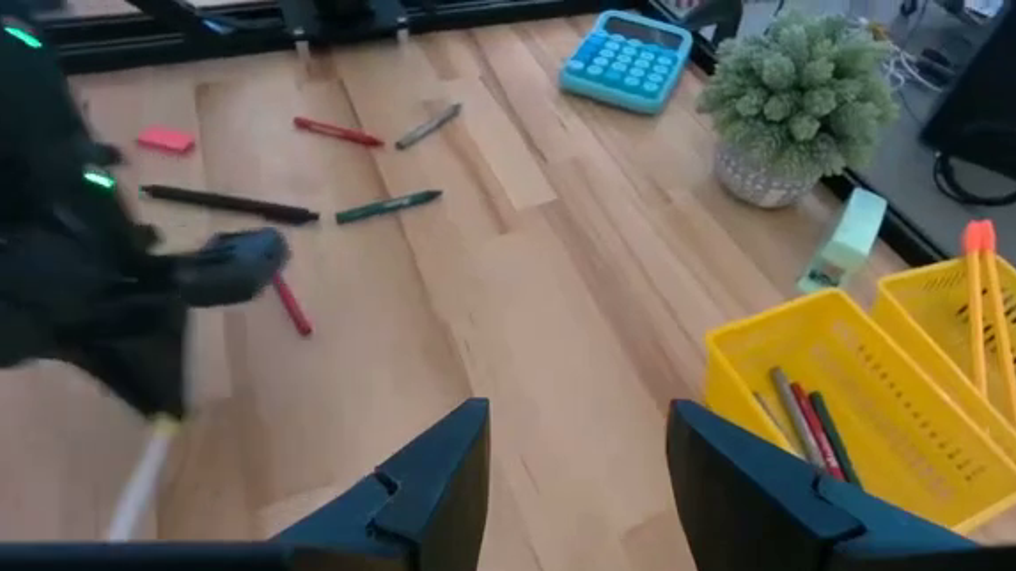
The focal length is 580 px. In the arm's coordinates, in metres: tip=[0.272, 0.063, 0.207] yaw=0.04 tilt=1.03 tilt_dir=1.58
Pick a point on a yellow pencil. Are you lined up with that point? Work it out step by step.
Yellow pencil: at (974, 233)
Going straight down, the gripper lands: below the picture
Offset right in the picture ≈ 0.318 m
Offset up in the picture ≈ 0.253 m
Picture right, in the arm's axes = (cos(yaw), sin(yaw)) = (cos(0.04), sin(0.04)) = (0.999, 0.040)
Picture up, in the arm's axes = (-sin(yaw), cos(yaw)) = (-0.040, 0.999)
Move = offset right × picture right + offset up × picture up = 0.318 × (0.999, 0.040) + 0.253 × (-0.040, 0.999) = (0.308, 0.265) m
Goal = tip + move = (0.272, 0.063) + (0.308, 0.265) = (0.580, 0.328) m
Distance to move = √(0.308² + 0.265²) = 0.406 m
Lined up (within 0.02 m)? 0.406 ≥ 0.02, so no
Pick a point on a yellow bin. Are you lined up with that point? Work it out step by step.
Yellow bin: at (931, 467)
Going straight down, the gripper lands: below the picture
Offset right in the picture ≈ 0.236 m
Offset up in the picture ≈ 0.088 m
Picture right, in the arm's axes = (cos(yaw), sin(yaw)) = (cos(0.04), sin(0.04)) = (0.999, 0.040)
Picture up, in the arm's axes = (-sin(yaw), cos(yaw)) = (-0.040, 0.999)
Move = offset right × picture right + offset up × picture up = 0.236 × (0.999, 0.040) + 0.088 × (-0.040, 0.999) = (0.232, 0.097) m
Goal = tip + move = (0.272, 0.063) + (0.232, 0.097) = (0.504, 0.160) m
Distance to move = √(0.232² + 0.097²) = 0.251 m
Lined up (within 0.02 m)? 0.251 ≥ 0.02, so no
